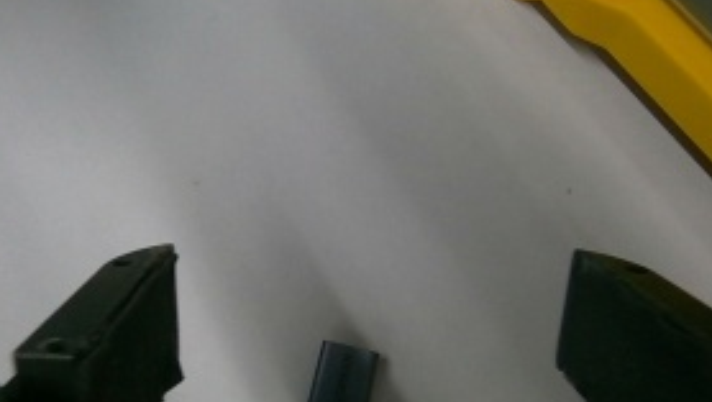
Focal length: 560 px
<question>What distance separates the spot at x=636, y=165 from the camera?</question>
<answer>16.3 cm</answer>
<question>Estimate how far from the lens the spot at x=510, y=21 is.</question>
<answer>18.3 cm</answer>
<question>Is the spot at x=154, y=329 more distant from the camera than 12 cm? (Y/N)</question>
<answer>N</answer>
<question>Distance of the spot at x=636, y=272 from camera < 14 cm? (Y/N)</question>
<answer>Y</answer>
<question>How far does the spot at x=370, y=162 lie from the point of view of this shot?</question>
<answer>16.4 cm</answer>
